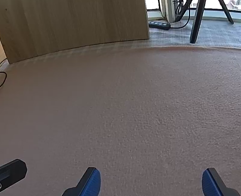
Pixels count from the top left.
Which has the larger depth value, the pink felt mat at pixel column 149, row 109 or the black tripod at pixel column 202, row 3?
the black tripod
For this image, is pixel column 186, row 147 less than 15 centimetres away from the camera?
no
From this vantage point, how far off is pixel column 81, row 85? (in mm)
roughly 397 millimetres
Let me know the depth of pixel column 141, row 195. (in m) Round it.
roughly 0.21 metres
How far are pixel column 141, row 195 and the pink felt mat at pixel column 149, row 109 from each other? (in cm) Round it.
roughly 14 centimetres
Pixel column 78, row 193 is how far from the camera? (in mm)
roughly 84 millimetres
